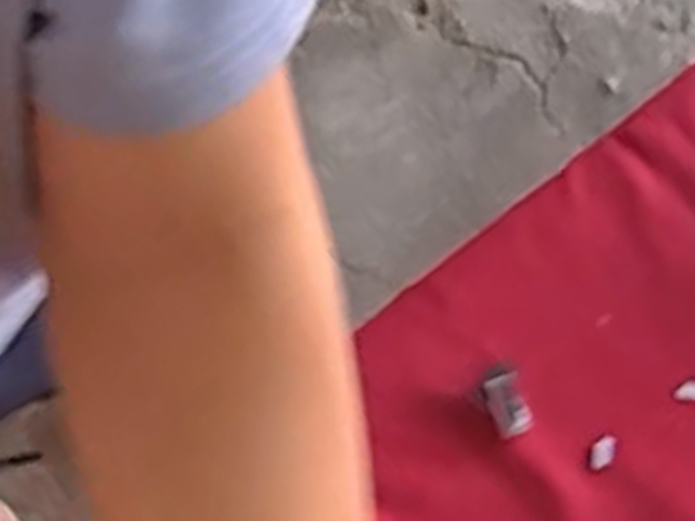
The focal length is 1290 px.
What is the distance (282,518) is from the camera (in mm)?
360

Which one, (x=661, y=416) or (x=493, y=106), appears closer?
(x=661, y=416)

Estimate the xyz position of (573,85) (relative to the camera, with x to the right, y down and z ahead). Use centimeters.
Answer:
(26.6, -20.5, 150.5)

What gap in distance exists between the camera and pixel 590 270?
27.74 inches

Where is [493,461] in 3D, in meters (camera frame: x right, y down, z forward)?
(0.077, 0.105, 0.680)

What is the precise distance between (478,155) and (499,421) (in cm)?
81.5

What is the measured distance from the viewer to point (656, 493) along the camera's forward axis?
26.51 inches

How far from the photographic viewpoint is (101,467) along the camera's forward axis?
370 millimetres

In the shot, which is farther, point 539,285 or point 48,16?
point 539,285

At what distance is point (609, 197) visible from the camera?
71.9 cm

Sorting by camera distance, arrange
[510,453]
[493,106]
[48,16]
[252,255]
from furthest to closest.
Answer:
[493,106] → [510,453] → [252,255] → [48,16]

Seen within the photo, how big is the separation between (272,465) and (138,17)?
13.6cm

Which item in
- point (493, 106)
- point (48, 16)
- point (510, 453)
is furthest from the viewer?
point (493, 106)

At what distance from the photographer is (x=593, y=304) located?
2.292 ft

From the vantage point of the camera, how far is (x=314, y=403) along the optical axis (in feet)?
1.179

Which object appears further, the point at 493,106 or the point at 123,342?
the point at 493,106

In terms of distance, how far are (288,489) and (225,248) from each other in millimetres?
69

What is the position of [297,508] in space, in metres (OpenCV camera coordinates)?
(-0.014, 0.068, 0.360)

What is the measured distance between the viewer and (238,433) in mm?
358

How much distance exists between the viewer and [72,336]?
36.7cm

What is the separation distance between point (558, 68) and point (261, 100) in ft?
3.994

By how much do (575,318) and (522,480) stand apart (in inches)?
3.59

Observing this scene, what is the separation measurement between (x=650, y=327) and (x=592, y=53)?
34.67 inches
